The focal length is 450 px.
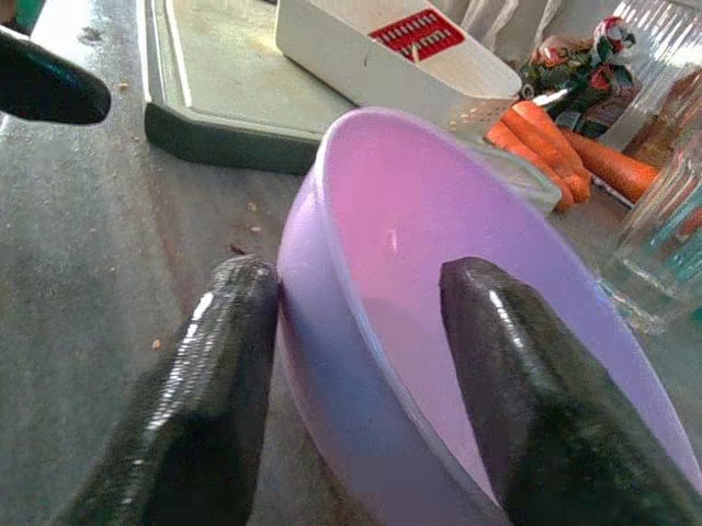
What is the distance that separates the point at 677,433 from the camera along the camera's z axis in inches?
5.85

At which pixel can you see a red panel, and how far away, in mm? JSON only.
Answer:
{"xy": [417, 33], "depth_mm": 361}

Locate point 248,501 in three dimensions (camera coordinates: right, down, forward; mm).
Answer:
(-16, 39, 70)

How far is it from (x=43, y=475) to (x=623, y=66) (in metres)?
0.636

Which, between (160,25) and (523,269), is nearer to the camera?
(523,269)

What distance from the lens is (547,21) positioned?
0.752m

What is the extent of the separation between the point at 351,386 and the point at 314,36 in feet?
1.079

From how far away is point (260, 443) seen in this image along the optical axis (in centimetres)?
7.6

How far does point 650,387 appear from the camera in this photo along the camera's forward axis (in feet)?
0.537

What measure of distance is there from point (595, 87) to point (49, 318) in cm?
59.2

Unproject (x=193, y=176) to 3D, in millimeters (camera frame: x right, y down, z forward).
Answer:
(-79, -39, 222)

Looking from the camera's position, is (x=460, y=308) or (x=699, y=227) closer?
(x=460, y=308)

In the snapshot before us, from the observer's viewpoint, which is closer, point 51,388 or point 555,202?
point 51,388

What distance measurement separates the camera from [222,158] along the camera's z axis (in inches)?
9.31

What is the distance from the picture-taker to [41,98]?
15.1 centimetres

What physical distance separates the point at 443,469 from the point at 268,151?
0.672ft

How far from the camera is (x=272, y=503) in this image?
0.117 metres

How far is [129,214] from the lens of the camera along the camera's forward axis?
186 millimetres
